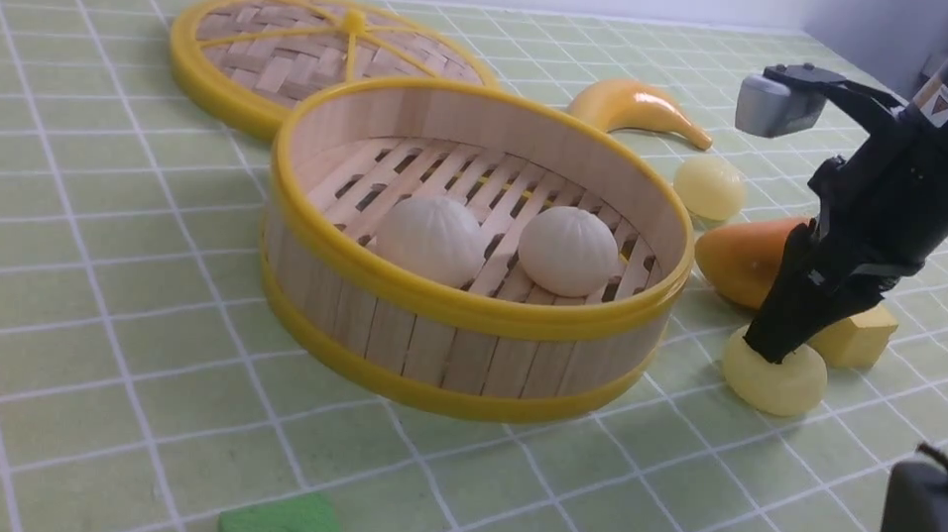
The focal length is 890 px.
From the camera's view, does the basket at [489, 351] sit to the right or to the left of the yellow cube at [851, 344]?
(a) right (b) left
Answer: b
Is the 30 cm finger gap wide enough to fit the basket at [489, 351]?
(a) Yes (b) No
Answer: a
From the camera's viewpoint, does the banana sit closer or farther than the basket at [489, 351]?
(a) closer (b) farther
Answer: b
